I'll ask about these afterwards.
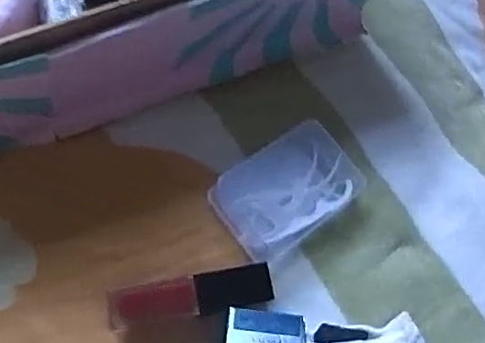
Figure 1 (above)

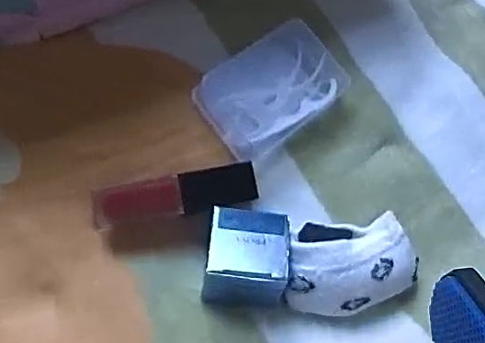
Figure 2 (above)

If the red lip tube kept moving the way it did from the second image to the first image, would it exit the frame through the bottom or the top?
the bottom
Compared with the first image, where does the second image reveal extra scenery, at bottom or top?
bottom
